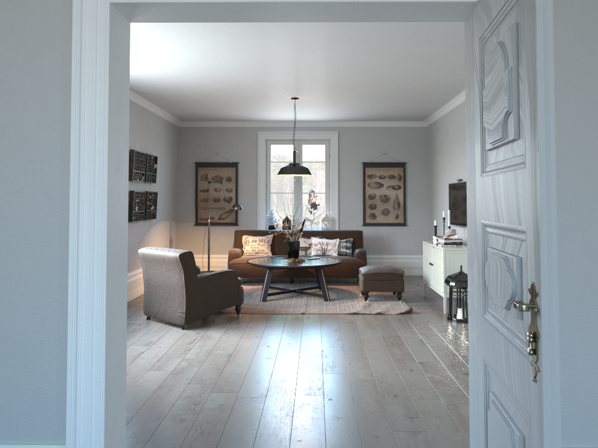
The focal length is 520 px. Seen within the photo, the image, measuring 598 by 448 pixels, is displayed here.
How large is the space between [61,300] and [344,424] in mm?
1808

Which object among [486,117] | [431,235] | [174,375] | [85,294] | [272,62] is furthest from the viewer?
[431,235]

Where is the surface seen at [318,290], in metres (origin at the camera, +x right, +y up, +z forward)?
(0.28, -1.02, 7.54)

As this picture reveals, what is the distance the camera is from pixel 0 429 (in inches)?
80.5

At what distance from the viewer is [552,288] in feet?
4.14

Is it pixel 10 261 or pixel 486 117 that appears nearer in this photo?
pixel 486 117

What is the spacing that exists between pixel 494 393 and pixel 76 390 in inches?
61.7

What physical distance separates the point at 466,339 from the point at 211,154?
5.85 meters

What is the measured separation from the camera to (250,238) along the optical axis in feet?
27.9

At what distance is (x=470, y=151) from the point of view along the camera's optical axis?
2119 millimetres

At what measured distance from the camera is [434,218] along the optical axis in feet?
28.4

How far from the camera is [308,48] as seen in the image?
15.6ft

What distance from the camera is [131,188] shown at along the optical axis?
6.94 metres

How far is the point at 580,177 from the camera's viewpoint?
197 centimetres

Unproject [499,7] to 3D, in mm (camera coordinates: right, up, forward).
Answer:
(634, 675, 1641)

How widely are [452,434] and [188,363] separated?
2185 mm

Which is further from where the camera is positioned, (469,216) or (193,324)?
(193,324)

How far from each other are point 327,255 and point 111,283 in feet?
20.9

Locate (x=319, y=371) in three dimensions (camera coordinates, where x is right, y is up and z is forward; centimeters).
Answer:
(16, -117, 399)

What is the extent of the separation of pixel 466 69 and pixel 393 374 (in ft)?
8.26

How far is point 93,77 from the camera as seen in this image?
2.00 m

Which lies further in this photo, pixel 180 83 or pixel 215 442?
pixel 180 83

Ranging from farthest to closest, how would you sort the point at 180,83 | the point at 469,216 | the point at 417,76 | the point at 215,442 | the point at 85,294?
the point at 180,83
the point at 417,76
the point at 215,442
the point at 469,216
the point at 85,294
